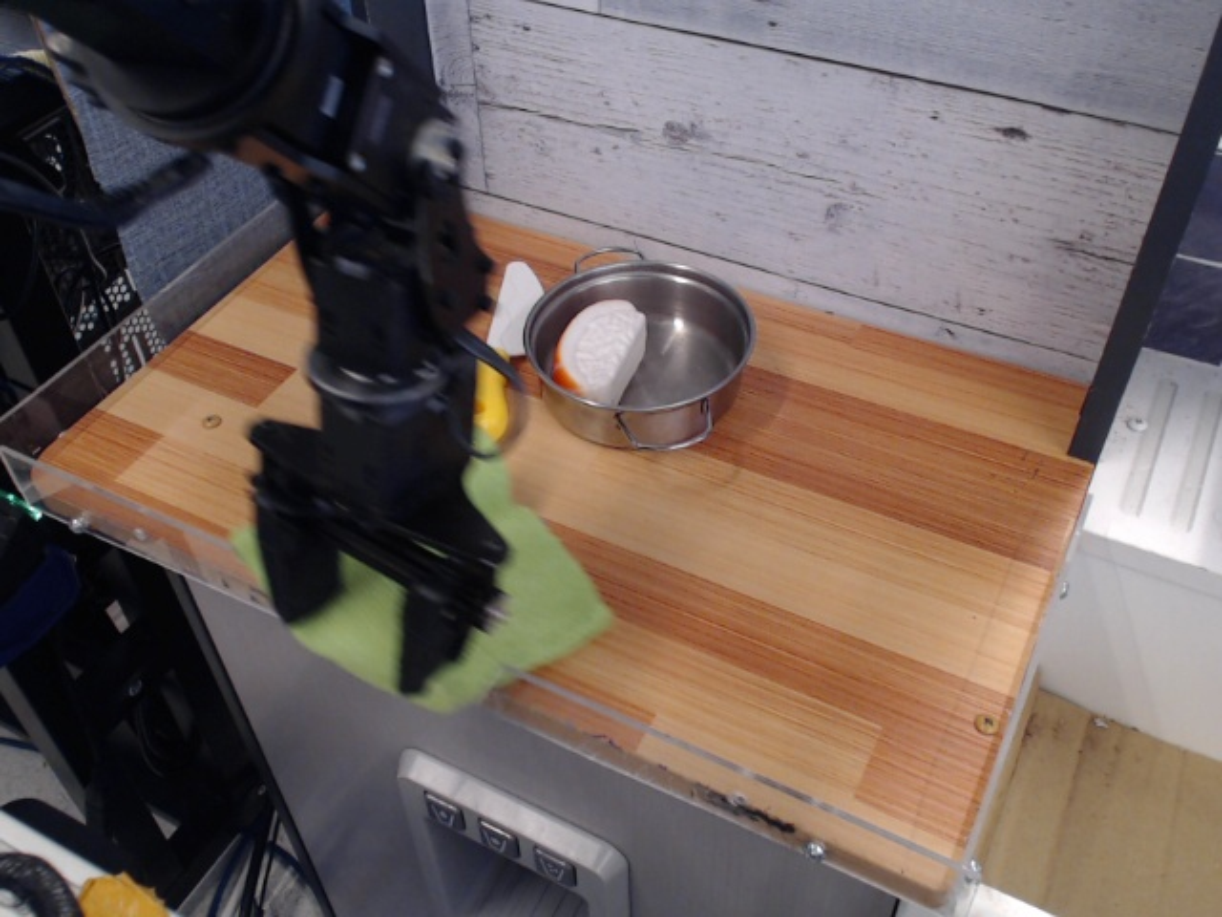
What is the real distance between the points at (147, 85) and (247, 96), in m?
0.018
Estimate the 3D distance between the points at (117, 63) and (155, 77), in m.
0.009
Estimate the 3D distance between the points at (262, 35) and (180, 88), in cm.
1.9
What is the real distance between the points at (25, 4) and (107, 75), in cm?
2.4
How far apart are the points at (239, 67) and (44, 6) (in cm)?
3.3
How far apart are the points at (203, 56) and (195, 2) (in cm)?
0.9
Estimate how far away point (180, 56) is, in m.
0.207
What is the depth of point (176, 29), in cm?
19.9
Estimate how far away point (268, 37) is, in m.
0.213
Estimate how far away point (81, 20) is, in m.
0.199
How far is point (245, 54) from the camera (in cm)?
21.4
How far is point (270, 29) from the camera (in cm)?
21.3
